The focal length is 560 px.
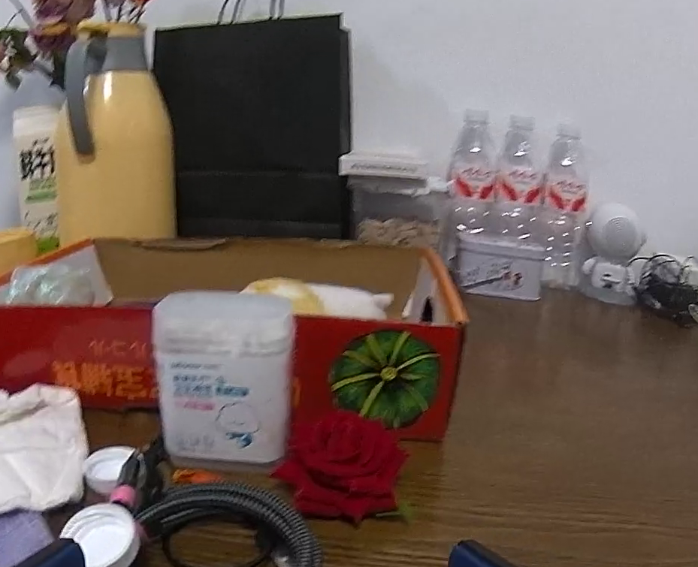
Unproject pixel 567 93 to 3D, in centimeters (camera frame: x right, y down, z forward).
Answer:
(30.6, -27.6, 70.9)

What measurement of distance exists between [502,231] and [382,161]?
199mm

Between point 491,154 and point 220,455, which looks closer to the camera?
point 220,455

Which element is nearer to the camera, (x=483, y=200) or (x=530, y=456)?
(x=530, y=456)

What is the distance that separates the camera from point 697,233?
72.3 cm

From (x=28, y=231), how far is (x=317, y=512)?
1.713ft

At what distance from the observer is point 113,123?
539mm

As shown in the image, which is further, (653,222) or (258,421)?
(653,222)

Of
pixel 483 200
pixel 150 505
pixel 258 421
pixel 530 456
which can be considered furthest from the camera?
pixel 483 200

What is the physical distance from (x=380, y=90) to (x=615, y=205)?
0.347 m

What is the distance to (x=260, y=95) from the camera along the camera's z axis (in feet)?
2.153

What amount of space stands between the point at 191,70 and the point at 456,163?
35.6 centimetres

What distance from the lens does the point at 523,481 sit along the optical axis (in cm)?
27.3

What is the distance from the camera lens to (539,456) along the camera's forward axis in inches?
11.74

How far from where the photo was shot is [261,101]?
657 mm

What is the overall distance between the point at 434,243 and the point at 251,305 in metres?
0.420

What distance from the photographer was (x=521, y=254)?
63.9 centimetres

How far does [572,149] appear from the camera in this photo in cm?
69.6

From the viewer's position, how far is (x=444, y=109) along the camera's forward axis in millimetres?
739

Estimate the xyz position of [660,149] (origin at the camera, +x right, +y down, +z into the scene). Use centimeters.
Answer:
(44.9, -21.7, 70.6)

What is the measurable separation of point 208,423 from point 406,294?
0.290m

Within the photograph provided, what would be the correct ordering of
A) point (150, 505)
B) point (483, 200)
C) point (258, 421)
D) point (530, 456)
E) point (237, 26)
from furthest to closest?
point (483, 200)
point (237, 26)
point (530, 456)
point (258, 421)
point (150, 505)

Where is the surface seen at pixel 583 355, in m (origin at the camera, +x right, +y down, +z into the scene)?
(0.215, 0.056, 0.477)
